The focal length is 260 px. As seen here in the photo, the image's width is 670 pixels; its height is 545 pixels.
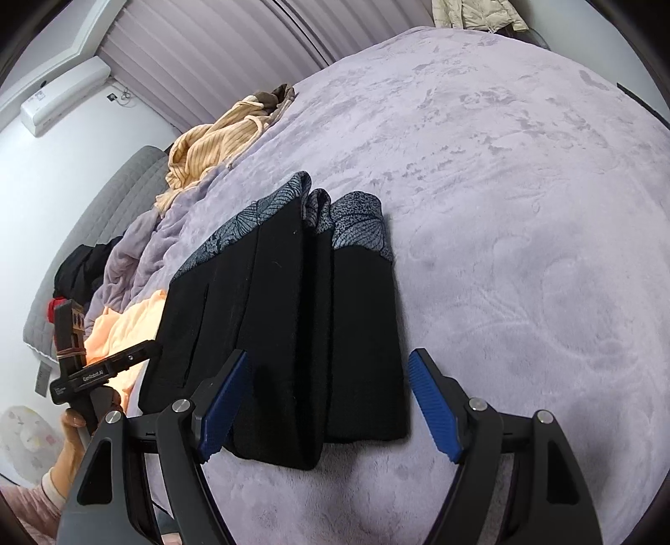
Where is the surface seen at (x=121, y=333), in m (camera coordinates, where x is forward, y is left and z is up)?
(0.585, 0.624, -0.141)

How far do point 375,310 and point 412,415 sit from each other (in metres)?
0.060

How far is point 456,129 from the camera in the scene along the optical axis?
202 millimetres

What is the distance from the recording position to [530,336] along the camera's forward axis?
94mm

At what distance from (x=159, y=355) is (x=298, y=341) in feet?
0.665

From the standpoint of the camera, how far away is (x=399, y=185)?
212 mm

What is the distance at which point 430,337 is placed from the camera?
132 mm

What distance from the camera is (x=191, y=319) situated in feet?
0.715

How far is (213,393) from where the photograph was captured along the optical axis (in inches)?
3.17

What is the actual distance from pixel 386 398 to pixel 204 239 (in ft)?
1.645

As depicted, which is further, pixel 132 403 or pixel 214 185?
pixel 214 185

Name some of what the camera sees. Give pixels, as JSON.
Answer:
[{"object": "white wall air conditioner", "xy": [63, 94]}]

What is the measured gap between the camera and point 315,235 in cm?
16.9

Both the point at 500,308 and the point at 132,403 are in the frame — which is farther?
the point at 132,403

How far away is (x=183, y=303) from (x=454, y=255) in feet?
0.825

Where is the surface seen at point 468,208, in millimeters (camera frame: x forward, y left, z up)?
(153, -96, 54)

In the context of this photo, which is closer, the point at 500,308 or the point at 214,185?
the point at 500,308

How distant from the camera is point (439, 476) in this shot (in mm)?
87
